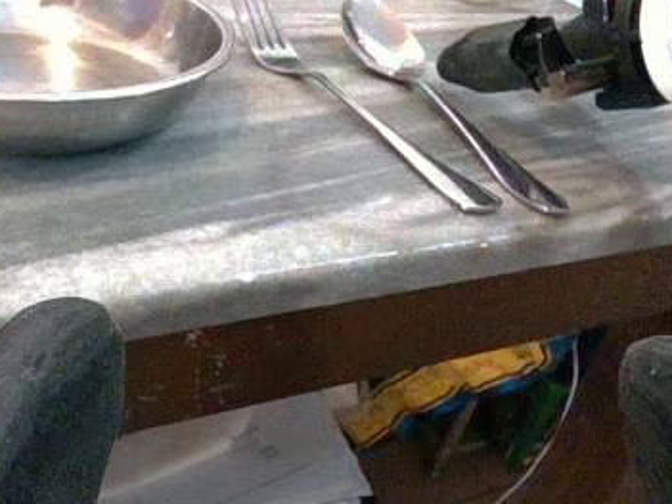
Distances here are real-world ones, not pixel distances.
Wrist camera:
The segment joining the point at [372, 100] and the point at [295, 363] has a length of 143 mm.
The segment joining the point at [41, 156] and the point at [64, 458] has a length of 201 mm.
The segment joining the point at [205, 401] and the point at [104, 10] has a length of 179 mm.
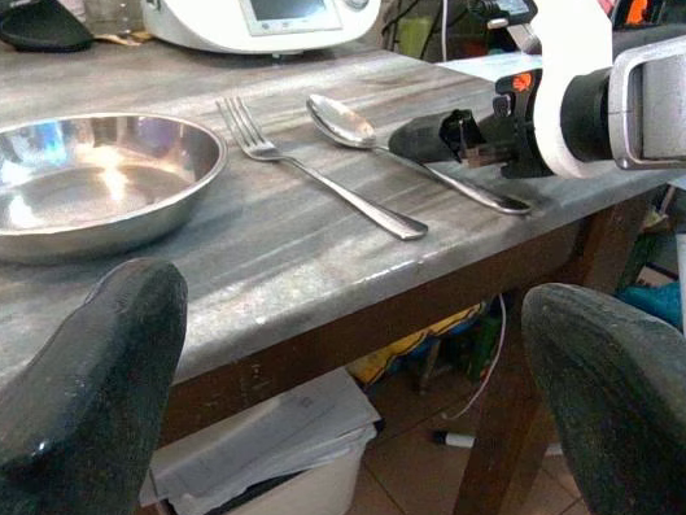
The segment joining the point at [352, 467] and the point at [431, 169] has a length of 589 mm.
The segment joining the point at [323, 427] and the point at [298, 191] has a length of 496 mm.
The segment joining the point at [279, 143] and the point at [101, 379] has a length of 344 mm.
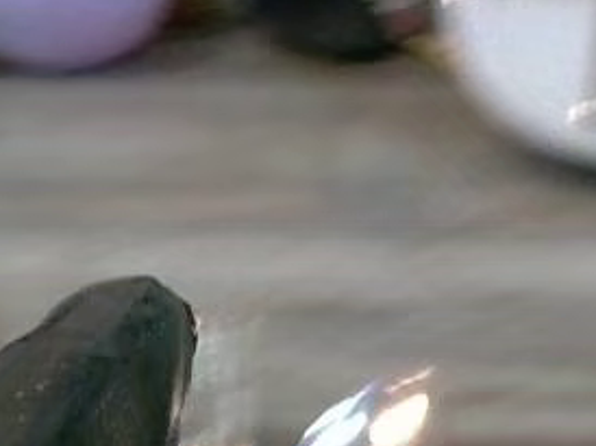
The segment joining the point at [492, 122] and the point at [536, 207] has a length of 113 mm.
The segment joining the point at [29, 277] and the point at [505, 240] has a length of 186 mm.
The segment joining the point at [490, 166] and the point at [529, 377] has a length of 187 mm.
